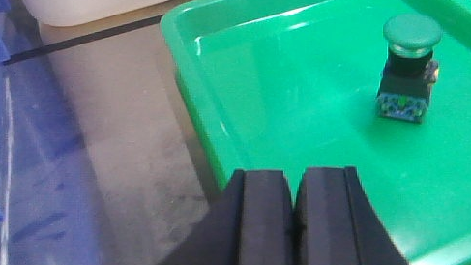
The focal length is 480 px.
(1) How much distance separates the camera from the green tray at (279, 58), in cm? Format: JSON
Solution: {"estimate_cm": 42.1}
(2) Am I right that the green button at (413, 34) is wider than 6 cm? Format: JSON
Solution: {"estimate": false}
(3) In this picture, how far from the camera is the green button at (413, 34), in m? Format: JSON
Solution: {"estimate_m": 0.306}
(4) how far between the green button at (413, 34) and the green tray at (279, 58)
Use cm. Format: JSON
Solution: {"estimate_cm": 14.5}
